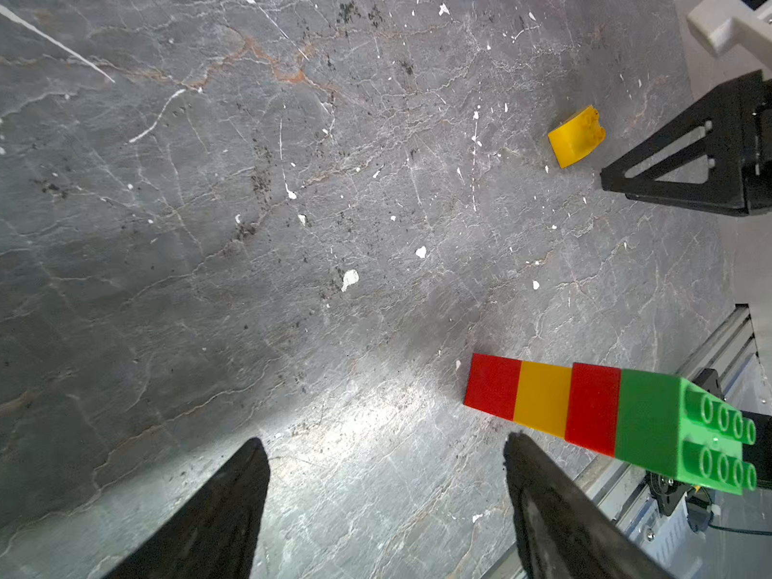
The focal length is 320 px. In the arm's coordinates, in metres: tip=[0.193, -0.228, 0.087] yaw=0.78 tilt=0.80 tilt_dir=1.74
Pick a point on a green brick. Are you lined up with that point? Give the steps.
Green brick: pixel (683, 433)
Spot straight below the gripper: (310, 409)
Gap right in the image ≈ 0.091 m
Gap up in the image ≈ 0.003 m
Image right, in the arm's axes = (cos(yaw), sin(yaw)) = (cos(0.78), sin(0.78)) = (0.711, 0.703)
Image up, in the arm's axes = (-sin(yaw), cos(yaw)) = (-0.703, 0.711)
Move = gap right × image right + gap up × image up = 0.091 × (0.711, 0.703) + 0.003 × (-0.703, 0.711) = (0.063, 0.066) m
New position = tip + move = (0.193, -0.228) + (0.063, 0.066) = (0.256, -0.162) m
Distance to move = √(0.063² + 0.066²) = 0.091 m
Lined up (within 0.02 m)? 0.091 ≥ 0.02, so no
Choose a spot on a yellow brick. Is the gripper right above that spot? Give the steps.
Yellow brick: pixel (542, 403)
Spot straight below the gripper: (310, 409)
Gap right in the image ≈ 0.100 m
Gap up in the image ≈ 0.001 m
Image right, in the arm's axes = (cos(yaw), sin(yaw)) = (cos(0.78), sin(0.78)) = (0.711, 0.703)
Image up, in the arm's axes = (-sin(yaw), cos(yaw)) = (-0.703, 0.711)
Move = gap right × image right + gap up × image up = 0.100 × (0.711, 0.703) + 0.001 × (-0.703, 0.711) = (0.070, 0.071) m
New position = tip + move = (0.193, -0.228) + (0.070, 0.071) = (0.263, -0.157) m
Distance to move = √(0.070² + 0.071²) = 0.100 m
Lined up (within 0.02 m)? 0.100 ≥ 0.02, so no
